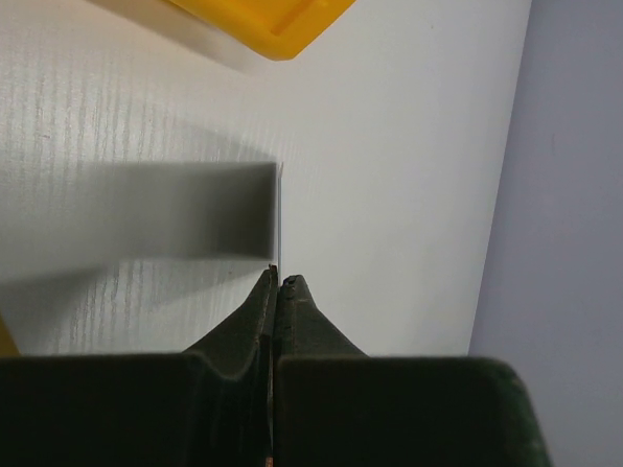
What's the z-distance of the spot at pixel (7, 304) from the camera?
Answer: That's 11.3 cm.
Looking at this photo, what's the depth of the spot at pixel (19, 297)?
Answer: Depth: 11.5 cm.
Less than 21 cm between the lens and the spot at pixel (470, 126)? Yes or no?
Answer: no
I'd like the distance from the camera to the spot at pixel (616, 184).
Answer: The spot at pixel (616, 184) sits about 67.0 cm away.
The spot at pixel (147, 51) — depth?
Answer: The spot at pixel (147, 51) sits about 13.6 cm away.
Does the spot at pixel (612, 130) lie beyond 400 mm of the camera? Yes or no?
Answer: yes
